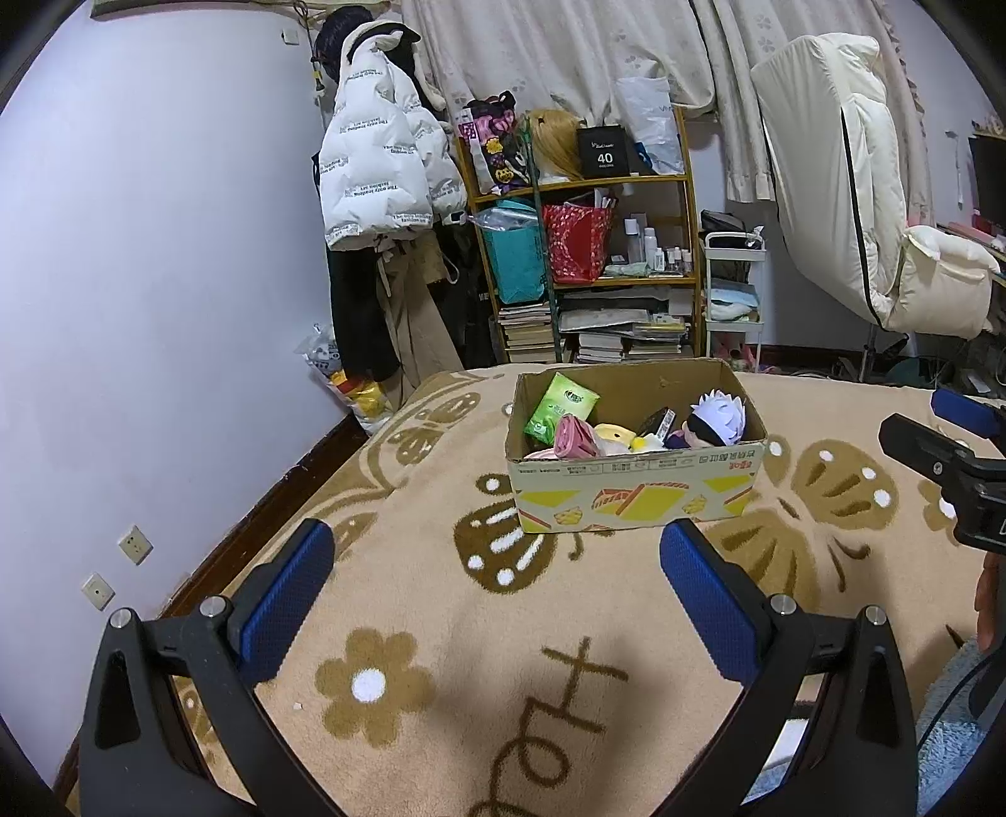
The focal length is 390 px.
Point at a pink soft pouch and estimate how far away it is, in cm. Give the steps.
Pixel: (574, 438)
Edge pixels: (576, 417), (576, 458)
Apparent span = 458 − 417 = 41 px
Real span ≈ 3.5 cm
Depth = focal length × real span ÷ apparent span = 390 × 3.5 ÷ 41 = 33.3 cm
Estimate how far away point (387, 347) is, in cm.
123.8
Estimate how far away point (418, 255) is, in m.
1.182
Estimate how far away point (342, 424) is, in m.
1.432
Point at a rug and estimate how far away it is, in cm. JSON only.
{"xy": [473, 665], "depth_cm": 27.8}
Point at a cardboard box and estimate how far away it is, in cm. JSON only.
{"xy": [700, 483], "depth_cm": 32.0}
